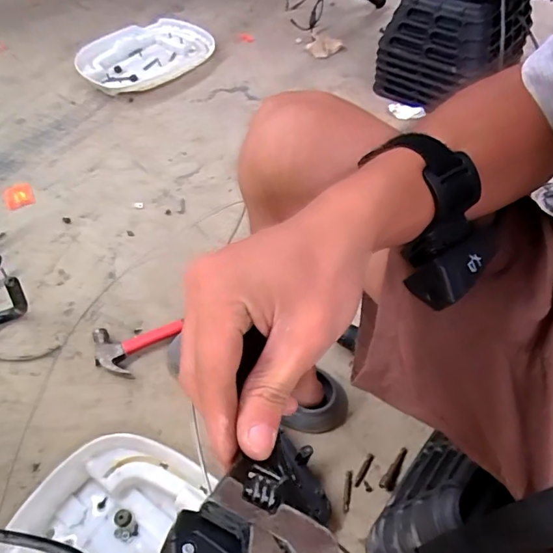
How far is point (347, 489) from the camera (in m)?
0.610
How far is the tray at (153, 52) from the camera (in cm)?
128.0
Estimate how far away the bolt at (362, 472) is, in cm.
62.8
